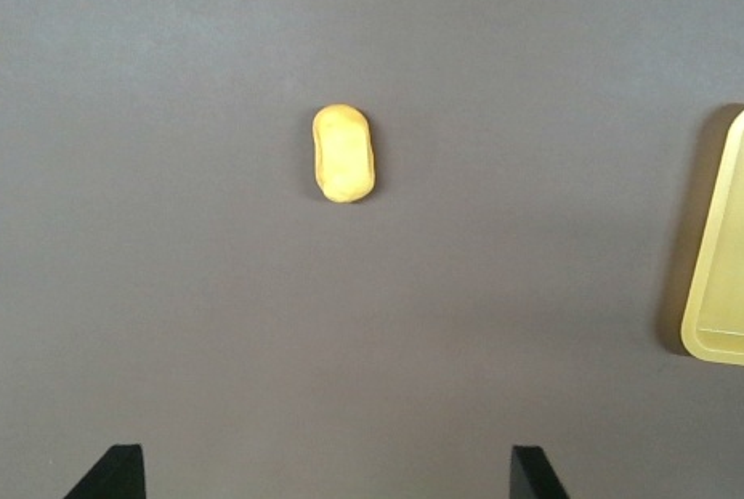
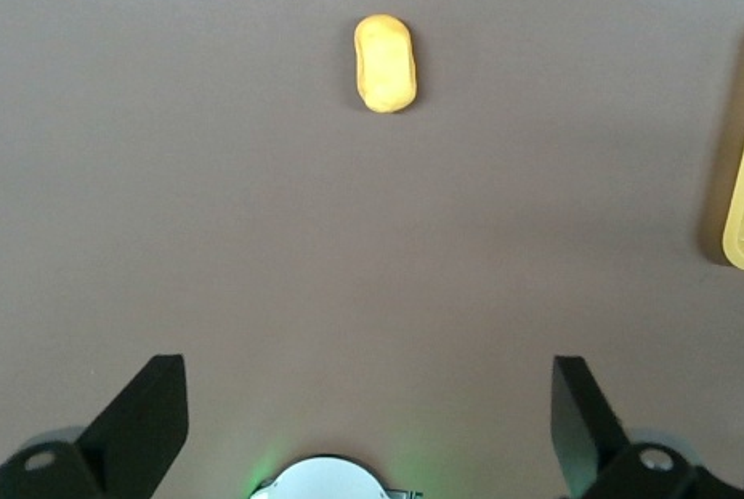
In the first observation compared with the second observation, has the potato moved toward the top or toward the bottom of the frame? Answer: toward the bottom
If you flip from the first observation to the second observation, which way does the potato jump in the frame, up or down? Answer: up
